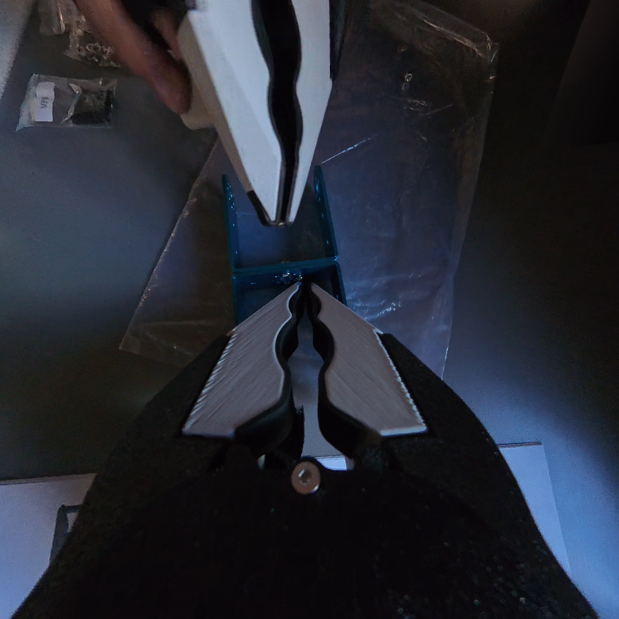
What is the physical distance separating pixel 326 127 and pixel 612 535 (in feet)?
0.953

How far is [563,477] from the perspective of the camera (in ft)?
0.464

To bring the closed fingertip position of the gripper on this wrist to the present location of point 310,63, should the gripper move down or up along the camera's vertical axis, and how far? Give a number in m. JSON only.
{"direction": "up", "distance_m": 0.085}

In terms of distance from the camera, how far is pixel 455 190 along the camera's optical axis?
0.177m

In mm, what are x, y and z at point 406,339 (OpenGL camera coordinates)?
(57, -18, -154)

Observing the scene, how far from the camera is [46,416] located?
5.34 inches

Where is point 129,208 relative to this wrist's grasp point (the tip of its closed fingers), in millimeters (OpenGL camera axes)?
(-112, 49, -10)

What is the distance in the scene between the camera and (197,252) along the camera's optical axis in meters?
0.159

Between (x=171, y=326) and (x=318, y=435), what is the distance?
0.103 meters

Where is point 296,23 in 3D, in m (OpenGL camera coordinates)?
(-0.005, 0.108, -0.098)

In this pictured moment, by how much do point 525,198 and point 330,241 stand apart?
146 mm

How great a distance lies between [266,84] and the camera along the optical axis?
9.3 centimetres

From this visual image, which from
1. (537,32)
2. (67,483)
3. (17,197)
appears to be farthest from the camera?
(537,32)

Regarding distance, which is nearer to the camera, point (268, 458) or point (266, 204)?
point (266, 204)

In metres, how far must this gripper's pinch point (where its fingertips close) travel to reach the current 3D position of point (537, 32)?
0.285

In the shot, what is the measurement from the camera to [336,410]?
6.9 cm

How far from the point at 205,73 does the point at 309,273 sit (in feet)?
0.295

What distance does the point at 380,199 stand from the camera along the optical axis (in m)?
0.172

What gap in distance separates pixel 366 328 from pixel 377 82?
20.0 cm

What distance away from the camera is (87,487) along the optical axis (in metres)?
0.129

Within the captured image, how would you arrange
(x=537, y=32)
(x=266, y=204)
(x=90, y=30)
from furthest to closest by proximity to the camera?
(x=537, y=32) > (x=90, y=30) > (x=266, y=204)

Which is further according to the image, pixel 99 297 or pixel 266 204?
pixel 99 297

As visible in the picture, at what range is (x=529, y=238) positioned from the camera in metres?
0.171

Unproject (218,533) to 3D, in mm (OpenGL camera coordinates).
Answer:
(-15, -38, -44)

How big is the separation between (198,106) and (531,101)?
24.1 cm

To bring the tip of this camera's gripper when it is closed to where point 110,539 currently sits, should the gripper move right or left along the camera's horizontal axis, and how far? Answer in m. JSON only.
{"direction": "left", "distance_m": 0.036}
